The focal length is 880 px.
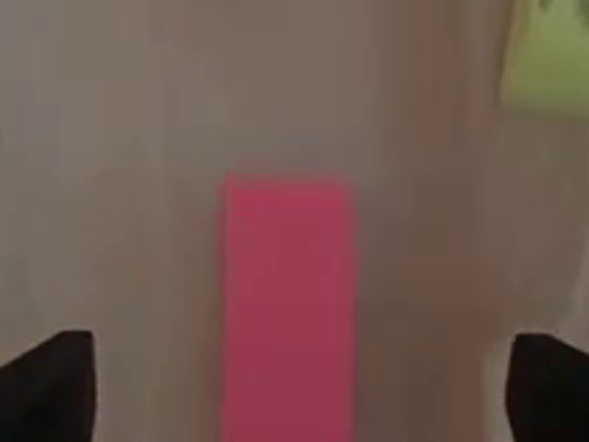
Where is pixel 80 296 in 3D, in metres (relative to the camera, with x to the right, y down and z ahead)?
(-0.033, 0.012, 0.134)

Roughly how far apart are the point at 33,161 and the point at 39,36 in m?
0.02

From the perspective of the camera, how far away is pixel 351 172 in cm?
14.2

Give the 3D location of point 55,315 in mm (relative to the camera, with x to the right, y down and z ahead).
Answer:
(-37, 15, 133)

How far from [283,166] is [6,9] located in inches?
1.94

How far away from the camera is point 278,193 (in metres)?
0.14

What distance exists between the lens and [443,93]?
0.14m

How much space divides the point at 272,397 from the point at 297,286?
0.02m

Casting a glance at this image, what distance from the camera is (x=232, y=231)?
0.452ft

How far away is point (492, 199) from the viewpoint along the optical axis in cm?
14.6

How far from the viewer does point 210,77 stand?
138mm

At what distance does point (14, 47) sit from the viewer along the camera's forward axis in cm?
13.3

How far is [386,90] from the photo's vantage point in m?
0.14

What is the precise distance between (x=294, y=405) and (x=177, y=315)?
0.91 inches
